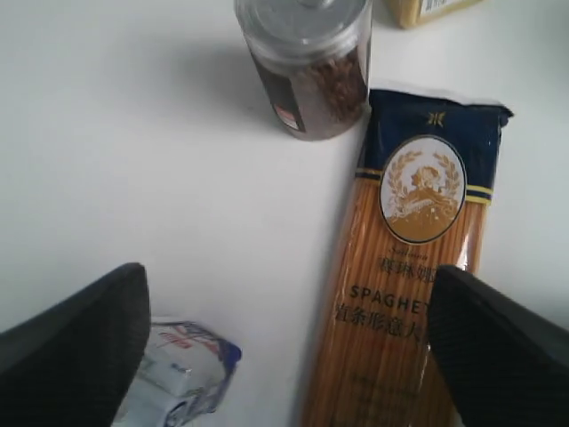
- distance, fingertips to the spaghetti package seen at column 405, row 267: 16.3cm
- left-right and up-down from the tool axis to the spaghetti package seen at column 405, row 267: 7.4cm to the right / 6.0cm down
